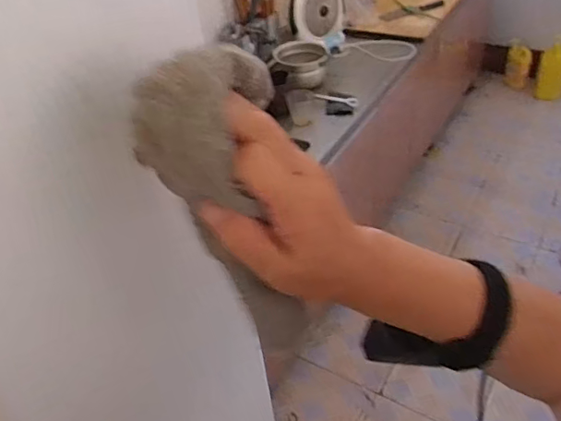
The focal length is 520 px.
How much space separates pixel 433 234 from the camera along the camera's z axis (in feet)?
7.27

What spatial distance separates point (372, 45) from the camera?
1913 millimetres

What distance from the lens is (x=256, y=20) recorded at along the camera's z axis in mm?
1685

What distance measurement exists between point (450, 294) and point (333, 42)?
5.861 feet

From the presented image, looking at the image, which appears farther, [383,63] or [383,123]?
[383,123]

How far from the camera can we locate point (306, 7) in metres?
1.83

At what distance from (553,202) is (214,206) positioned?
2.39 m

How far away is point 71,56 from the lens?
27.9 centimetres

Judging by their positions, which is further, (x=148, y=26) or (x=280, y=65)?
(x=280, y=65)

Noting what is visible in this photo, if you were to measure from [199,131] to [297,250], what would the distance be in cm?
8.1

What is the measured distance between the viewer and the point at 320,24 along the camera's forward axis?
73.63 inches

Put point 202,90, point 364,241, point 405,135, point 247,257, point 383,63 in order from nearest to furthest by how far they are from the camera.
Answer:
point 202,90 → point 247,257 → point 364,241 → point 383,63 → point 405,135

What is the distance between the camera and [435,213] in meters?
2.34

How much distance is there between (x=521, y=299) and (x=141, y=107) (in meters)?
0.28

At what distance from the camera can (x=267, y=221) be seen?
0.26 metres

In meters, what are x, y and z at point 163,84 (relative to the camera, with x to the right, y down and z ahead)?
(-0.054, -0.058, 0.242)

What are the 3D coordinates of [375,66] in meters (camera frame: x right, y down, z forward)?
(0.313, -0.478, 1.733)

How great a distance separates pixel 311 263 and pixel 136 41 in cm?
16.4

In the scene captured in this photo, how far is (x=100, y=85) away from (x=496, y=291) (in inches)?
10.73

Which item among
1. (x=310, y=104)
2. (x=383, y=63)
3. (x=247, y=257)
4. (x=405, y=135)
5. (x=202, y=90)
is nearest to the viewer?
(x=202, y=90)

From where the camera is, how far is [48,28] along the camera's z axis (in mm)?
266

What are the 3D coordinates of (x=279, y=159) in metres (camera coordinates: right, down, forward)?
(-0.001, -0.025, 0.255)

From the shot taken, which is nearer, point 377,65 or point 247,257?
point 247,257
